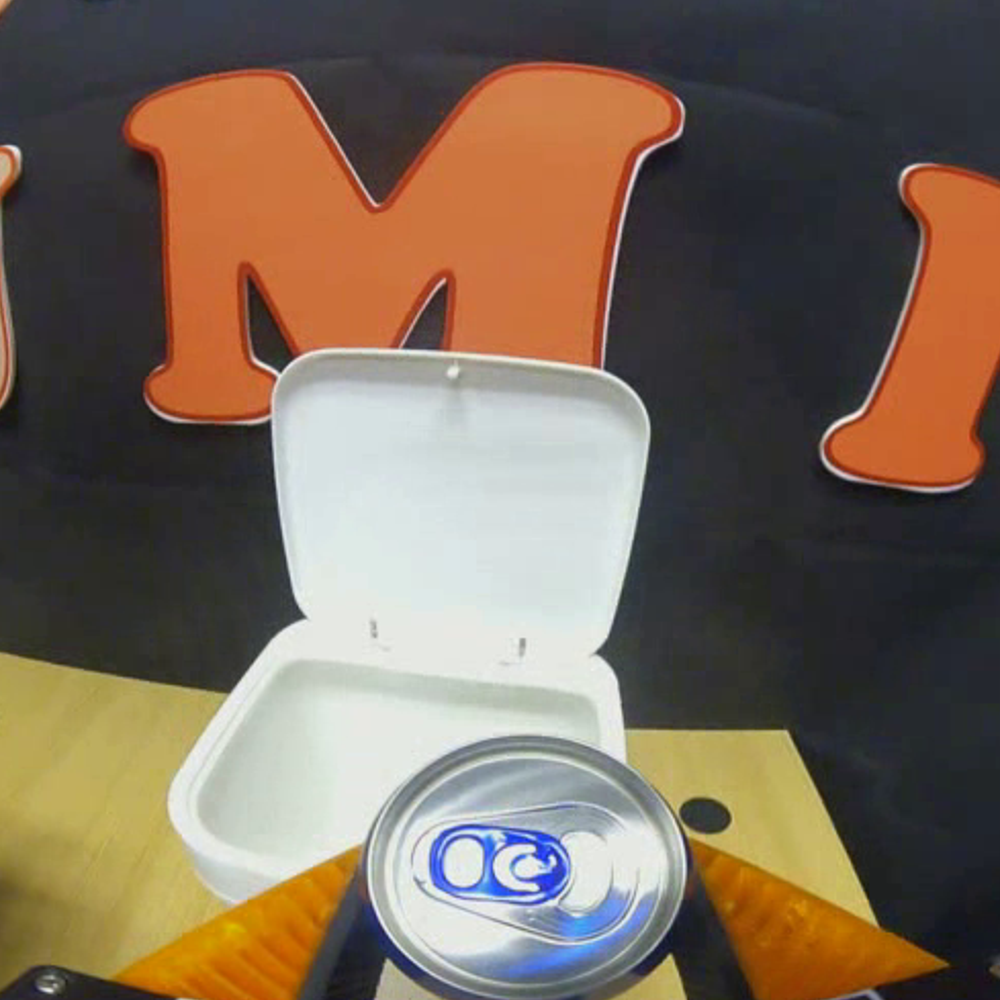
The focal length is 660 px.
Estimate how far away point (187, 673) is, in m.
0.600
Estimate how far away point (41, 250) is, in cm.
30.8
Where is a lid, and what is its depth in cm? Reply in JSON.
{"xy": [459, 461], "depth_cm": 31.1}
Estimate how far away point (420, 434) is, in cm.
30.3
